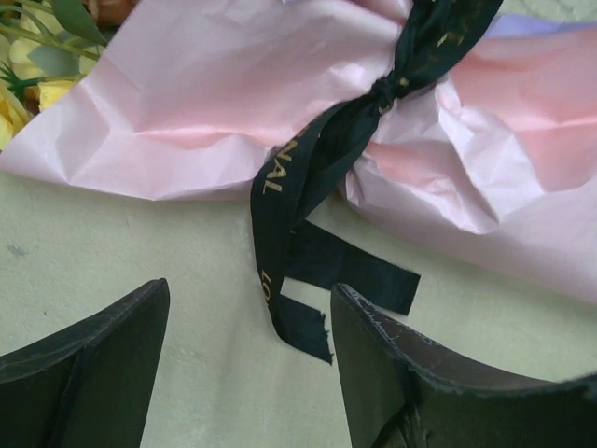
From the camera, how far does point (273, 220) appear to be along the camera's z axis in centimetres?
18.4

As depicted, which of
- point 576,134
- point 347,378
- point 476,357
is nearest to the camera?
point 347,378

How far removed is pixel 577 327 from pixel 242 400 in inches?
8.10

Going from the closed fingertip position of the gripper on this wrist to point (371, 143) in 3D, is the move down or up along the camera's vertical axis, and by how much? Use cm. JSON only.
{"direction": "up", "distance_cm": 6.1}

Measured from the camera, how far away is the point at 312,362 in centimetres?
22.9

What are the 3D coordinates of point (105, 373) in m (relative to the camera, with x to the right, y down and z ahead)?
(-0.044, 0.034, 0.088)

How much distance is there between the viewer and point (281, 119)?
19.1 centimetres

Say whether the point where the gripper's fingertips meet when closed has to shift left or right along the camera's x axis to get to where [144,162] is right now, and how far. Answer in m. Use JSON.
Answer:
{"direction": "left", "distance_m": 0.058}

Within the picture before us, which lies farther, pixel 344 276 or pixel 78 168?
pixel 344 276

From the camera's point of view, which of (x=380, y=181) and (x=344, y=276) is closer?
(x=380, y=181)

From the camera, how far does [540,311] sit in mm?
252

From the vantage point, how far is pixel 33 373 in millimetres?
65

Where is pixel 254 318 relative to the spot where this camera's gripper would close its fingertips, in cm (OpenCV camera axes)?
(-0.7, 2.9, 8.1)

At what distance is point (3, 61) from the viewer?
0.184 meters

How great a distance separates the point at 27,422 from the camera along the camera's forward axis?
58 mm

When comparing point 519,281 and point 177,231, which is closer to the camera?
point 177,231

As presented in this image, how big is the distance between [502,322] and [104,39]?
263 millimetres

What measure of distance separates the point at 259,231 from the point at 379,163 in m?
0.064

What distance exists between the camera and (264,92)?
18.4 cm

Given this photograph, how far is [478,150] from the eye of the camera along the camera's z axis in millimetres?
168

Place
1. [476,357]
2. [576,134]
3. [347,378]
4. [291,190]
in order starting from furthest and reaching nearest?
[476,357], [576,134], [291,190], [347,378]

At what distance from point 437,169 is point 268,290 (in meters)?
0.101

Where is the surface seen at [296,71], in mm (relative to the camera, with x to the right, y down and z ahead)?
(-1, -67, 177)

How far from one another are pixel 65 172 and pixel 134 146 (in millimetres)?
35

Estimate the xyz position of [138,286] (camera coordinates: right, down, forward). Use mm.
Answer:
(-91, 35, 222)

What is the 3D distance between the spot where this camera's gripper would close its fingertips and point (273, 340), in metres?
0.091
